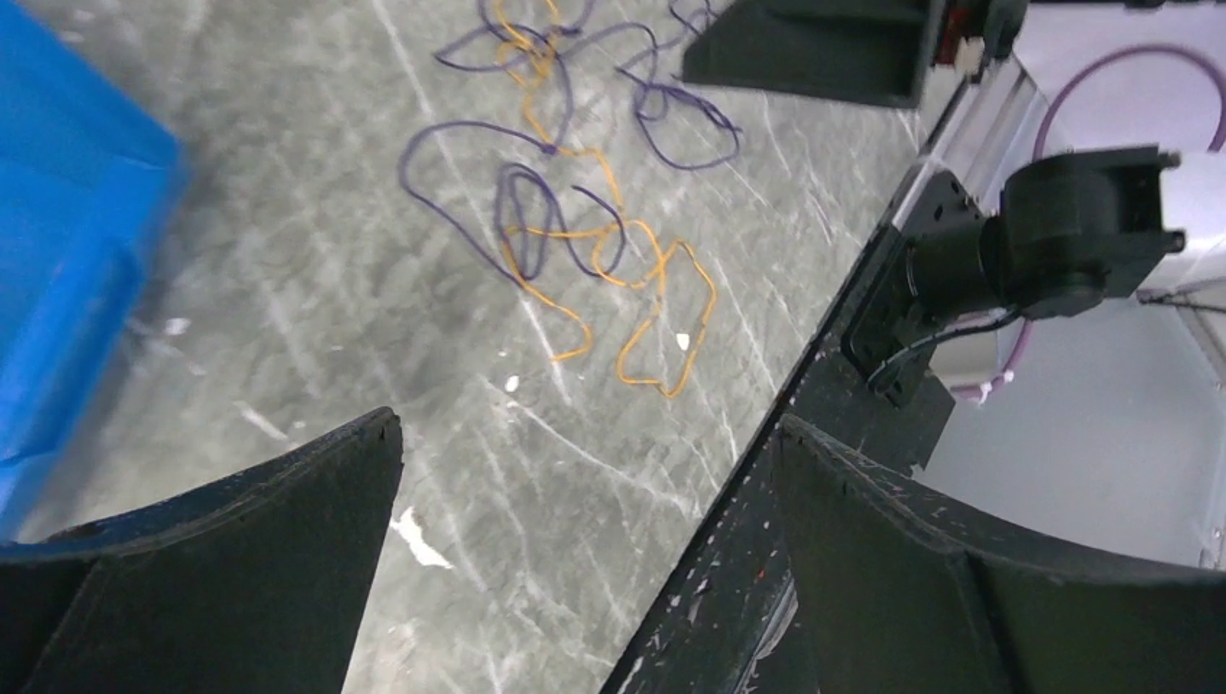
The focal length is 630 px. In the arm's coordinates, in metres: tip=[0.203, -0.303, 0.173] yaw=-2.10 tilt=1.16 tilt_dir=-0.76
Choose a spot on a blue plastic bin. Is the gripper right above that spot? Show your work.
Blue plastic bin: at (91, 159)
Spot straight below the gripper: (436, 454)
Error right in the picture ~ -0.135 m
Error up in the picture ~ 0.094 m
Picture right, in the arm's axes = (cos(yaw), sin(yaw)) = (cos(-2.10), sin(-2.10)) = (-0.505, -0.863)
Picture up, in the arm's axes = (-sin(yaw), cos(yaw)) = (0.863, -0.505)
Move = error right * picture right + error up * picture up = -0.135 * (-0.505, -0.863) + 0.094 * (0.863, -0.505) = (0.149, 0.069) m
New position = tip + move = (0.203, -0.303) + (0.149, 0.069) = (0.352, -0.234) m
Distance to move = sqrt(0.149**2 + 0.069**2) = 0.164 m
Lined up (within 0.02 m)? 0.164 >= 0.02, so no
